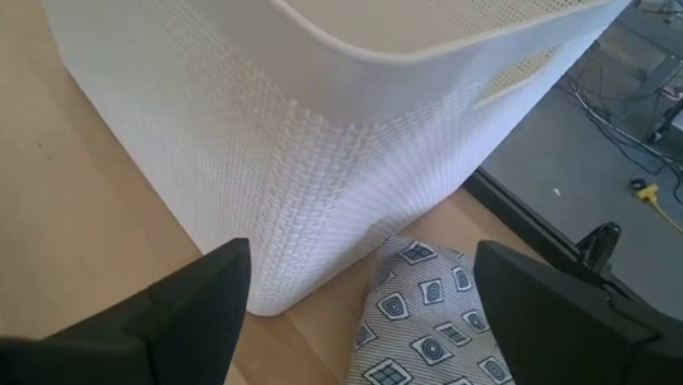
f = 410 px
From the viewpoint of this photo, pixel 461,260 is 30cm away.
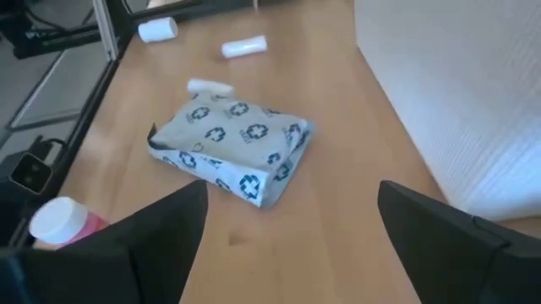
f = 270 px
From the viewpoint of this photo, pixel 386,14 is 29cm away.
